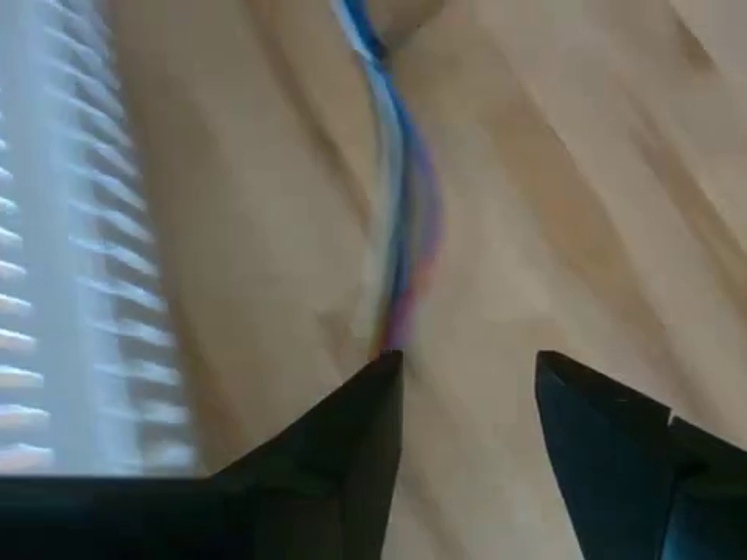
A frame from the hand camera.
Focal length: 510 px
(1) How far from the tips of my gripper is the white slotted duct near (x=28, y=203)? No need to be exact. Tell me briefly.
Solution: The white slotted duct near (x=28, y=203) lies roughly 8 inches from the fingertips.
